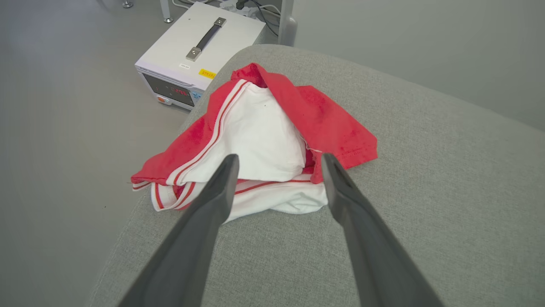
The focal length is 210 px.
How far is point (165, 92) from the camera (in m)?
0.657
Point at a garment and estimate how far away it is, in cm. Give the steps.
Position in the image: (273, 122)
Edge pixels: (204, 114), (305, 212)
Apparent size = √((305 - 204)² + (212 - 114)²) = 141 px
Actual size ≈ 16.5 cm
Distance from the camera = focal length · actual size / apparent size = 210 · 16.5 / 141 = 24.6 cm
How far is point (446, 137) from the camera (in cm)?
28.8
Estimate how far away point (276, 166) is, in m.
0.206
